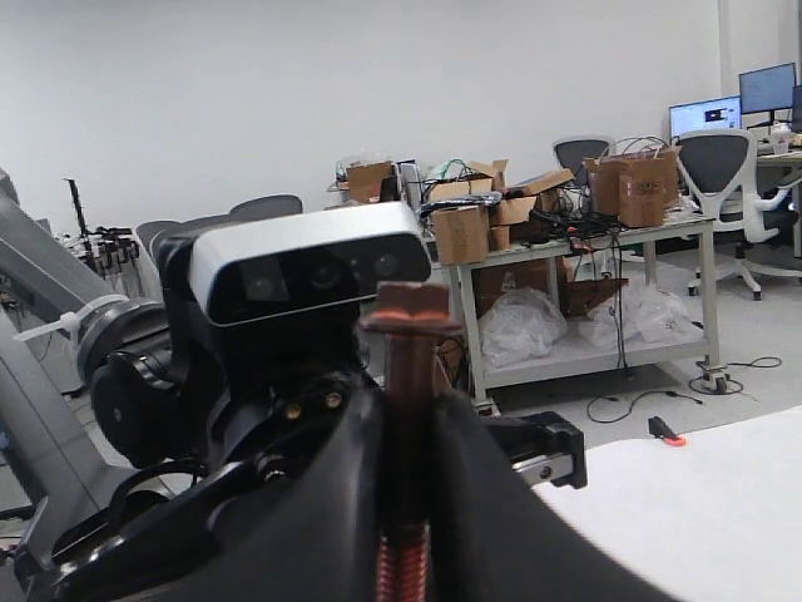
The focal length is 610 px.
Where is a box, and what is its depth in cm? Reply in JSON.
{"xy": [464, 226], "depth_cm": 222.4}
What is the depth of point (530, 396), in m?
2.568
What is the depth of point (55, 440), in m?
0.414
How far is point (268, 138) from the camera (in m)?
3.574
